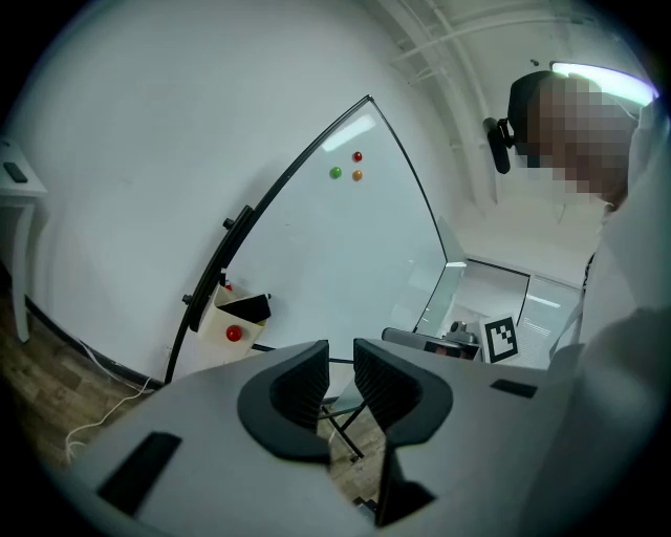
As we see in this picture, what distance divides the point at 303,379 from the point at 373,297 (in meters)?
0.595

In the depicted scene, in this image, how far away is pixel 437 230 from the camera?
0.852 m

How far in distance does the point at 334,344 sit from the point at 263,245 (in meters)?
0.458

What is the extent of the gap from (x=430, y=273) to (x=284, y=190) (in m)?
0.960

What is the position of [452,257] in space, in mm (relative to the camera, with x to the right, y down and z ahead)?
(1312, -93, 1542)

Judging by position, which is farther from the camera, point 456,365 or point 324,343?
point 324,343

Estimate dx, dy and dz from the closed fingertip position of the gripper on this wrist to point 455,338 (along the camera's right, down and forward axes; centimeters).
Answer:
(16.8, 5.3, 7.8)

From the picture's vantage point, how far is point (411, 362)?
71 mm

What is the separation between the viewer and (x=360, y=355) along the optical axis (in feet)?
0.323

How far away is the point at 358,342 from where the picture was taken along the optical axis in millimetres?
101

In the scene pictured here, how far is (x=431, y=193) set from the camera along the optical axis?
54.57 inches

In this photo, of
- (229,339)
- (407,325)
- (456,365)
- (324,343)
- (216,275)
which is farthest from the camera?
(407,325)

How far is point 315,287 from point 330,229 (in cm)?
17.9

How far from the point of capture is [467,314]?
2.488 metres

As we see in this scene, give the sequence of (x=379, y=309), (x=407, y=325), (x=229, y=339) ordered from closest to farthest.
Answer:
(x=229, y=339)
(x=379, y=309)
(x=407, y=325)

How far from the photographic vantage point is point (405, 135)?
3.401 feet

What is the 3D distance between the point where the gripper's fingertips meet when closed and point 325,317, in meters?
0.429

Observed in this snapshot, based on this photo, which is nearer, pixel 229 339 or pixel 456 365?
pixel 456 365

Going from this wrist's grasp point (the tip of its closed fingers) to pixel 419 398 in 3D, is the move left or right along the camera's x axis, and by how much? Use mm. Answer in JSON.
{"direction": "right", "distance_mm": 26}

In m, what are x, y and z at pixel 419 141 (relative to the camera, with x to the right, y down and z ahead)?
(0.790, -1.172, 1.151)

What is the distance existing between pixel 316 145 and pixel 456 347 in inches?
19.90

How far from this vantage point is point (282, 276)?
400 mm

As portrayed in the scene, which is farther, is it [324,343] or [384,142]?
[384,142]

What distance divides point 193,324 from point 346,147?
627 millimetres

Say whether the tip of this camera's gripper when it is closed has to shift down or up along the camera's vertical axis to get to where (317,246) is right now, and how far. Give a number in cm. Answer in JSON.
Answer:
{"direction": "up", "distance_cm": 10.6}

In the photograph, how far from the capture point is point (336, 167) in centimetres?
39.9

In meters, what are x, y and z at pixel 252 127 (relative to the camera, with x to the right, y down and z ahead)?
(-0.192, -0.319, 0.269)
